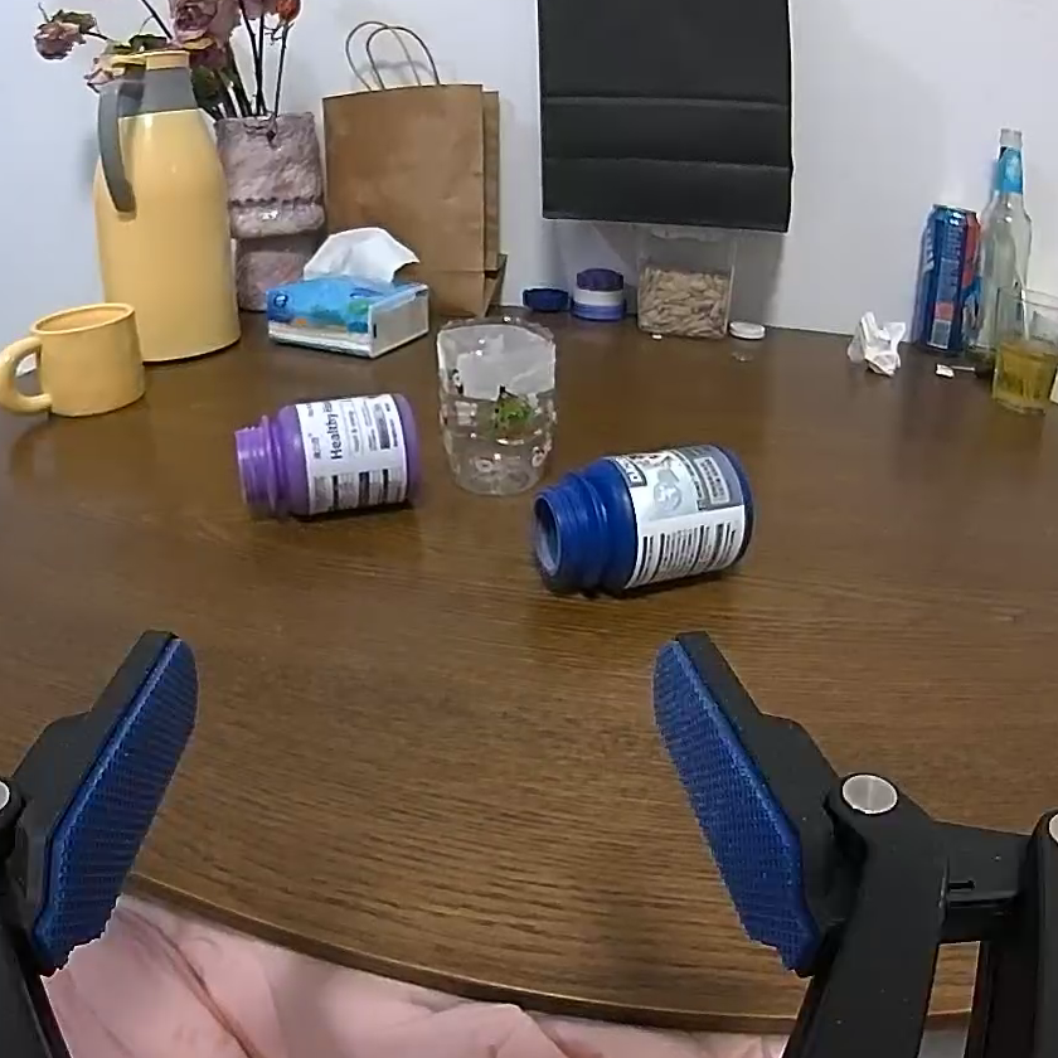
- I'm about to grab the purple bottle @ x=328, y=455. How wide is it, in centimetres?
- about 6.5 centimetres
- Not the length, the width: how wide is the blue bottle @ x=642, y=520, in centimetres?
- about 6.4 centimetres
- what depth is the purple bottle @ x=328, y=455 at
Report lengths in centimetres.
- about 41.1 centimetres
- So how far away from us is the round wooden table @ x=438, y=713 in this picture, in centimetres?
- about 29.1 centimetres
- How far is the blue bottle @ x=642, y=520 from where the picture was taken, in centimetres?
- about 33.2 centimetres
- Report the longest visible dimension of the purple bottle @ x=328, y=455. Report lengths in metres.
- about 0.099 metres
